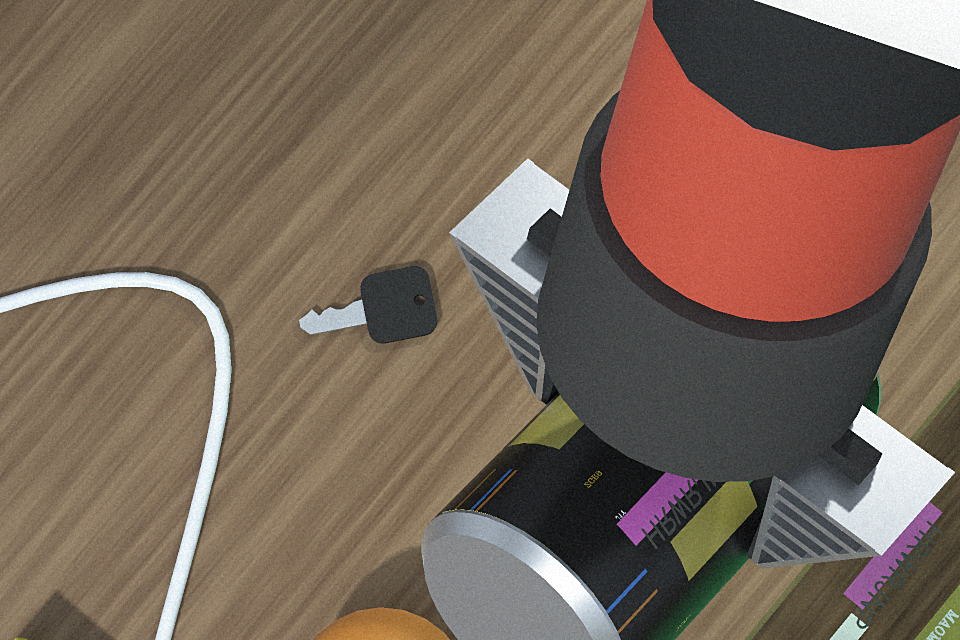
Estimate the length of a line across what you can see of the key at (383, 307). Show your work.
True span ~ 4.7 cm
Opposite edges: (300, 324), (432, 298)
Apparent span = sqrt((432 - 300)**2 + (324 - 298)**2) = 135 px
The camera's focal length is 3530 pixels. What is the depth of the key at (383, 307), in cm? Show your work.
Distance from the camera = focal length * true span / apparent span = 3530 * 4.7 / 135 = 122.9 cm
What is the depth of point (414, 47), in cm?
124.7
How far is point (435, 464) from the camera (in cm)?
123.1
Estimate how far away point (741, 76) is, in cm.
73.5
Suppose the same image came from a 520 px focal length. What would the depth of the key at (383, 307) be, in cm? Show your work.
Distance from the camera = focal length * true span / apparent span = 520 * 4.7 / 135 = 18.1 cm
